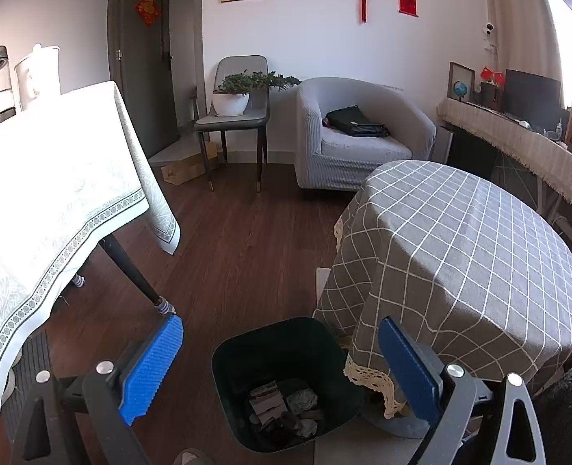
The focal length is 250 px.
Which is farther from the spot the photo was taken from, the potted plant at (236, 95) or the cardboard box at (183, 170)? The cardboard box
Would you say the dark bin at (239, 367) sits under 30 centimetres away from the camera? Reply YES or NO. NO
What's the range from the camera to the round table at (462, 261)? About 23.1 centimetres
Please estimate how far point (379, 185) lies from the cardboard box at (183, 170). About 152.1 centimetres
